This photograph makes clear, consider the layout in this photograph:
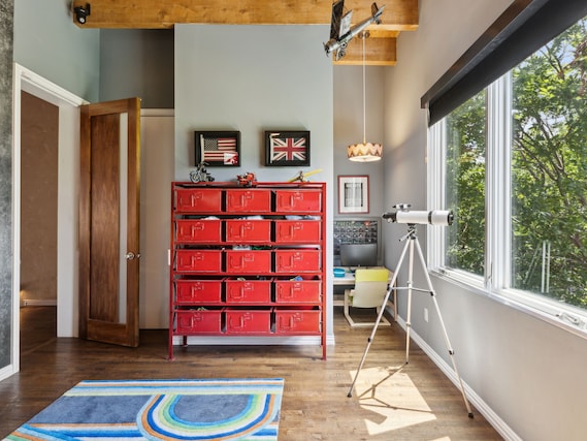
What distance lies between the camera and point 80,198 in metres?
3.60

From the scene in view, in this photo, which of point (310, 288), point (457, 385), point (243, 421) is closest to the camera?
point (243, 421)

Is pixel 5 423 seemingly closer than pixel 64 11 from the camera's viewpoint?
Yes

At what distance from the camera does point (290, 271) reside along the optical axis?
305 cm

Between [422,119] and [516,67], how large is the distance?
4.25 feet

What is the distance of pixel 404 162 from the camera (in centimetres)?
386

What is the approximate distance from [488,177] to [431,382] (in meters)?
1.58

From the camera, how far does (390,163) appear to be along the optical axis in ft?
14.6

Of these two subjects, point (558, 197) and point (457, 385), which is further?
point (457, 385)

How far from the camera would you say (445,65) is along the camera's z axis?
2726 mm

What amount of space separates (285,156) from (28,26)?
7.99 feet

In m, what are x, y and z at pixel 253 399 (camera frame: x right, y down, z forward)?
(-0.27, 1.23, 2.35)

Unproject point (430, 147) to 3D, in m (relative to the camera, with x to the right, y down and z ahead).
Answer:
(1.28, -0.68, 3.12)

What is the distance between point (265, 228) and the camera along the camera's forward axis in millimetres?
3048

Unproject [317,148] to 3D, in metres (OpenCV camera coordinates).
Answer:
(0.24, -0.72, 3.40)

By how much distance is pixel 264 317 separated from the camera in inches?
120

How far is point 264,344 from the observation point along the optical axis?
339 centimetres

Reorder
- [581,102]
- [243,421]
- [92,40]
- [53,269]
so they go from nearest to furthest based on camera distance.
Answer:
[581,102] → [243,421] → [92,40] → [53,269]

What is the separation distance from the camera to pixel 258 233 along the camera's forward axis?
3.05 metres

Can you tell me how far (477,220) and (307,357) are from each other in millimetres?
1843

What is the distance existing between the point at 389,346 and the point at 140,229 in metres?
2.91

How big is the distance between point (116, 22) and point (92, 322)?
3.04 metres

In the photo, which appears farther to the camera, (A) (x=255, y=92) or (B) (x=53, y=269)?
(B) (x=53, y=269)
